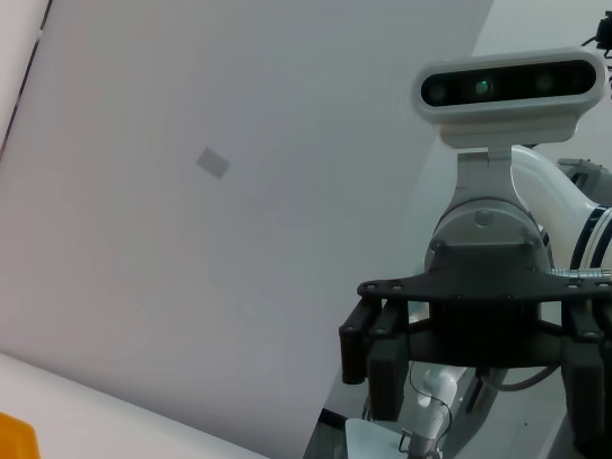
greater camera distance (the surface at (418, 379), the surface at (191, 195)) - The surface at (418, 379)
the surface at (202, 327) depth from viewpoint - 0.703 m
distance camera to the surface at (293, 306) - 0.703 m
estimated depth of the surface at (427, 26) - 0.671 m
